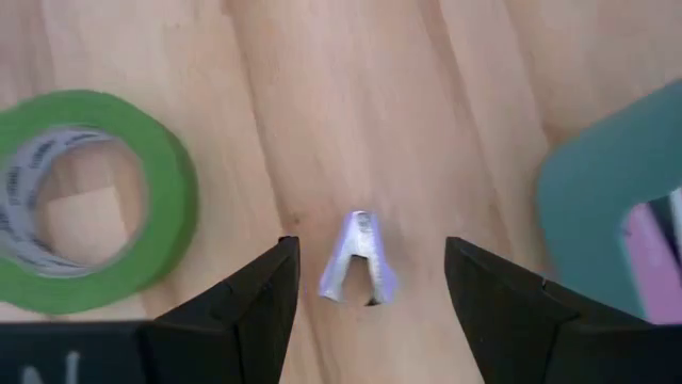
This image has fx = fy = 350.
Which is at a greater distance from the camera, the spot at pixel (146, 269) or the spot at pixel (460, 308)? the spot at pixel (146, 269)
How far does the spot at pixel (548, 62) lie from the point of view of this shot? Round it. approximately 24 cm
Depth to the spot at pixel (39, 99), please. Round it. approximately 19 cm
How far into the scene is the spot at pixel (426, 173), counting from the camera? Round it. approximately 23 cm
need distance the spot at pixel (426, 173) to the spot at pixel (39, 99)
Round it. approximately 23 cm
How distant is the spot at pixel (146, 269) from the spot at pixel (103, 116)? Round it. approximately 9 cm
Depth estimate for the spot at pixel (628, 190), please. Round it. approximately 14 cm
